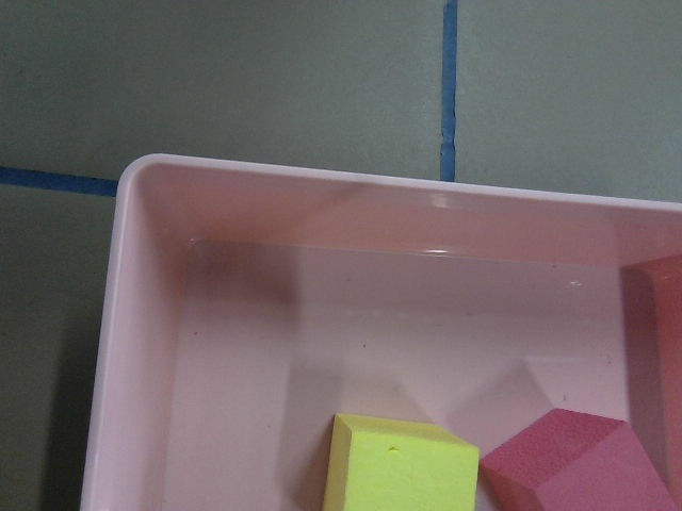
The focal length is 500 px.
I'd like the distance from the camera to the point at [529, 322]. About 31.5 cm.
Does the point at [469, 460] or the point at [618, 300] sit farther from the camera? The point at [618, 300].
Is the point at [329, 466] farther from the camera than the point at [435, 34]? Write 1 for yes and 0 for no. 0
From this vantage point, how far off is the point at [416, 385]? About 29.7 cm.
